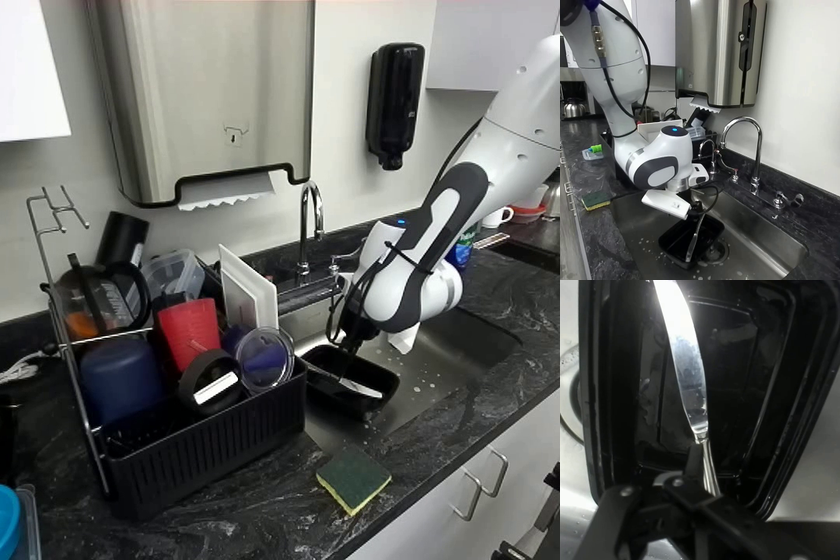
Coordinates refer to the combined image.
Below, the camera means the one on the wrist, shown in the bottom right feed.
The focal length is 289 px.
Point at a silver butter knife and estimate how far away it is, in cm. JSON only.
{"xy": [689, 365], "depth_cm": 19.9}
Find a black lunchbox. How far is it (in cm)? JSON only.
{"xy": [813, 361], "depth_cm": 18.4}
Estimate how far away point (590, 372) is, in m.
0.172
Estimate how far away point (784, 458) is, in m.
0.221
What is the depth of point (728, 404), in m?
0.242
